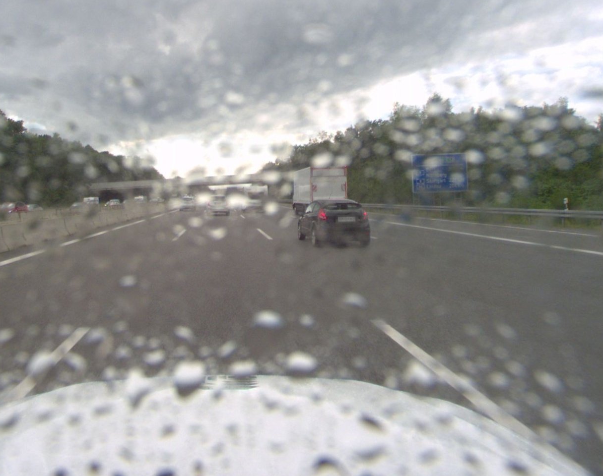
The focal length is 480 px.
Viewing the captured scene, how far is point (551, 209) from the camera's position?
96.9ft

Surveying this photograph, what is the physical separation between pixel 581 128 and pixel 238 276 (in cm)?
4969

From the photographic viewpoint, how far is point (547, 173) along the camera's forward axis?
47293 mm

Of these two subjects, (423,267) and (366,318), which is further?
(423,267)

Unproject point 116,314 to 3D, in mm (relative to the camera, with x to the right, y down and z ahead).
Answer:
(-2552, 1048, 6324)

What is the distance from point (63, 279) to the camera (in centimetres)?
887

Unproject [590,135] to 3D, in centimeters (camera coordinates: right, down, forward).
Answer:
(2726, -1019, 5257)

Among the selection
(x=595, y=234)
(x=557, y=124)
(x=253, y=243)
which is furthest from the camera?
(x=557, y=124)

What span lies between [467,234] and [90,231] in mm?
16631

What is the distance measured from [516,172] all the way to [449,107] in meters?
24.6

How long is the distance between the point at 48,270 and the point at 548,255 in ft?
39.6

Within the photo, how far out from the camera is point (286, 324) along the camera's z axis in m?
6.10

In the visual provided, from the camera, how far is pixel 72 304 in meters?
6.82

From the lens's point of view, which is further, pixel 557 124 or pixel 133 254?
pixel 557 124

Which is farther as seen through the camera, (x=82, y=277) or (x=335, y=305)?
(x=82, y=277)

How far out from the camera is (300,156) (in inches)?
1276

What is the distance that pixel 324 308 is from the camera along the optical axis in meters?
6.86

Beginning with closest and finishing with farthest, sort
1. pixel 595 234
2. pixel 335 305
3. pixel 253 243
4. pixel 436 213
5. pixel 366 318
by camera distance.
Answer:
pixel 366 318, pixel 335 305, pixel 253 243, pixel 595 234, pixel 436 213

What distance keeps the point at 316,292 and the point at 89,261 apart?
656cm

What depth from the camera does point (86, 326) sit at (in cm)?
564

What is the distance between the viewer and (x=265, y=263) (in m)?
11.4

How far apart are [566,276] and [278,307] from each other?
19.5 ft

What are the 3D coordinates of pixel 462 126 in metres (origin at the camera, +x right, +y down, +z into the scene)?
(20.09, -14.49, 66.90)
